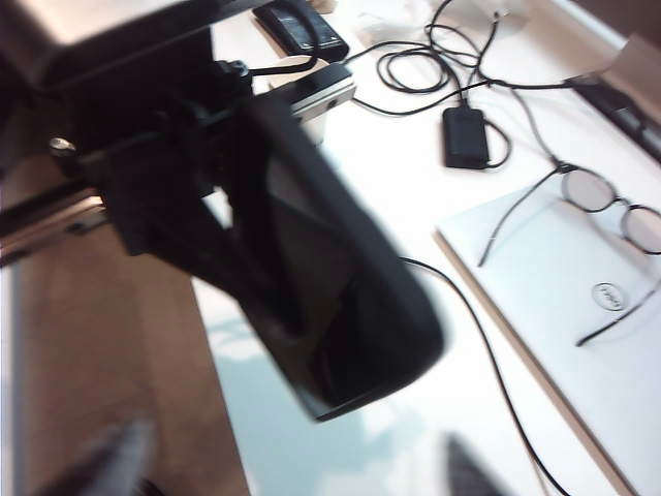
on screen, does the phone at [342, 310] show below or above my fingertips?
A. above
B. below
A
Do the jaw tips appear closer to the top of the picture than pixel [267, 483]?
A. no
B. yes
B
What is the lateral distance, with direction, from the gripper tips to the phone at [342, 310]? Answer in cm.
Right: 1.0 cm.
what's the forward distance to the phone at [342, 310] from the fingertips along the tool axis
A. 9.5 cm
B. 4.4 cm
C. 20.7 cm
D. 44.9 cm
B
